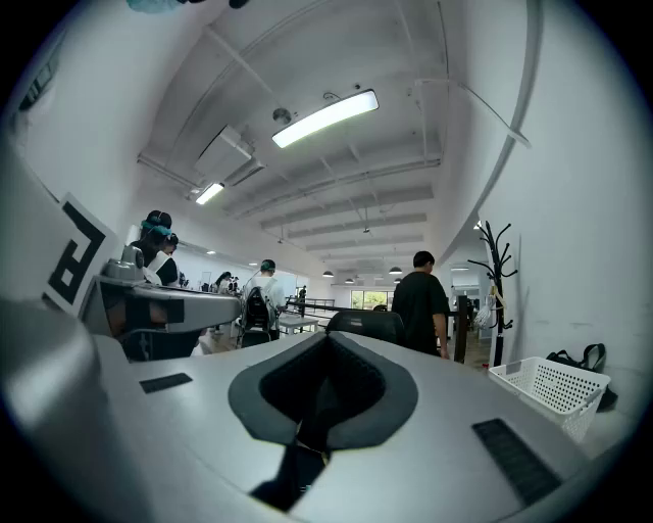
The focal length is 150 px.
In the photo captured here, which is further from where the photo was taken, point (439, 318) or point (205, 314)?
point (439, 318)

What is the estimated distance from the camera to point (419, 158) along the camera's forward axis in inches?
80.98

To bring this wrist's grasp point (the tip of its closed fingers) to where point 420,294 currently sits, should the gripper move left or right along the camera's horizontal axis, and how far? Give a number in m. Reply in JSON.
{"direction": "right", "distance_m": 0.776}

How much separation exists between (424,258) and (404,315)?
23.44 inches

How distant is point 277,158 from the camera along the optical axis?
2.514 metres

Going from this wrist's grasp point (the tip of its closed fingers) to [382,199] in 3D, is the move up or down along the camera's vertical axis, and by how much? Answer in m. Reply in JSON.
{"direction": "up", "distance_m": 1.423}

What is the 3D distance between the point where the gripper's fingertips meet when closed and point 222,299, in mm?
95

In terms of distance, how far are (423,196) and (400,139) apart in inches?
65.52

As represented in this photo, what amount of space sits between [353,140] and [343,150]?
0.881 feet

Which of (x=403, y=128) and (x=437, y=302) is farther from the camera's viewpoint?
(x=403, y=128)

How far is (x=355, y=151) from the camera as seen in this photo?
7.366ft

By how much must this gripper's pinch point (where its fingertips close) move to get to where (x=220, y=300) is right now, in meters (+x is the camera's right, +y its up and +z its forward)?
(-0.093, 0.010, 0.018)

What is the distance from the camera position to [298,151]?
237.0 cm

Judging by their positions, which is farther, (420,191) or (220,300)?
(420,191)

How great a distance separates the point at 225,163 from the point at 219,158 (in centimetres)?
12.2

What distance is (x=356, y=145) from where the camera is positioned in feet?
7.219

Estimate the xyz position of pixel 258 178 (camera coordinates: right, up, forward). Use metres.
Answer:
(-1.525, 1.683, 3.027)

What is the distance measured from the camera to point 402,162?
7.277 feet

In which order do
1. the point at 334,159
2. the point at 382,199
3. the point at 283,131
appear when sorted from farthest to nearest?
the point at 382,199 → the point at 334,159 → the point at 283,131

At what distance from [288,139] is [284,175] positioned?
4.980 feet

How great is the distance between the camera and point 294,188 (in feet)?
10.357

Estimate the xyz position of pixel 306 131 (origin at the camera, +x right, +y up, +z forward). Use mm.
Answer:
(-239, 1370, 1439)

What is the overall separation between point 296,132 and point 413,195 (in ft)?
9.755

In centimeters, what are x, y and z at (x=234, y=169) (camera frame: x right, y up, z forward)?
(-138.2, 126.3, 189.9)

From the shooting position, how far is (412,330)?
1.110 metres

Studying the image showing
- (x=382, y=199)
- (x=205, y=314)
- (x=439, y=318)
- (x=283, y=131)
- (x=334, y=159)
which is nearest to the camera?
(x=205, y=314)

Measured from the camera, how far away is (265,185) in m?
3.289
